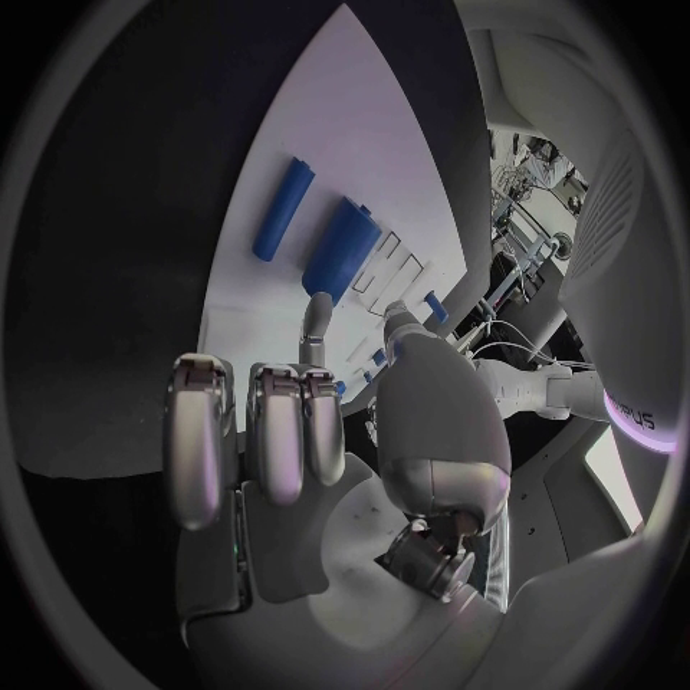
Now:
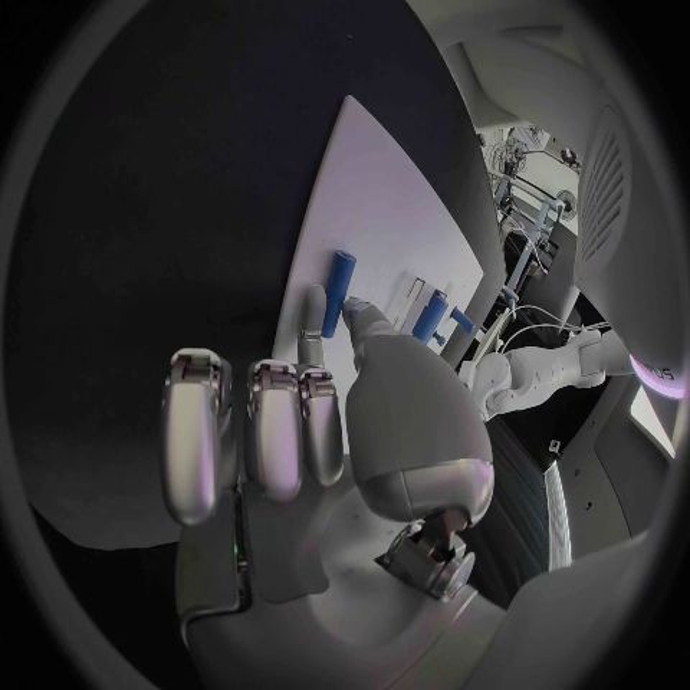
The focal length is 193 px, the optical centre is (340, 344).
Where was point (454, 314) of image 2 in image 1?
[430, 298]
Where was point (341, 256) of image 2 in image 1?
[302, 161]
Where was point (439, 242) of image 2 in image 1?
[425, 207]
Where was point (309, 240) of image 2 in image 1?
[270, 137]
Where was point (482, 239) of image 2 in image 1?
[471, 232]
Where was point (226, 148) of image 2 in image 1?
[201, 24]
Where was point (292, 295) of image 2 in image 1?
[241, 196]
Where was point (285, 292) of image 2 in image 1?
[234, 192]
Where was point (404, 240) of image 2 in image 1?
[385, 185]
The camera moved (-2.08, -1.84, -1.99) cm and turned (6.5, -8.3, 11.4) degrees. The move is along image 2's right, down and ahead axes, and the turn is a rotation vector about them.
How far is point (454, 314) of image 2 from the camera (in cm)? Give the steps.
Match in image 1: (430, 298)
Lens distortion: too large to triangulate
Depth by eye ≈ 28.5 cm
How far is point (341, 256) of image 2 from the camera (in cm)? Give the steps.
Match in image 1: (302, 161)
Lens distortion: too large to triangulate
Depth by eye ≈ 11.0 cm
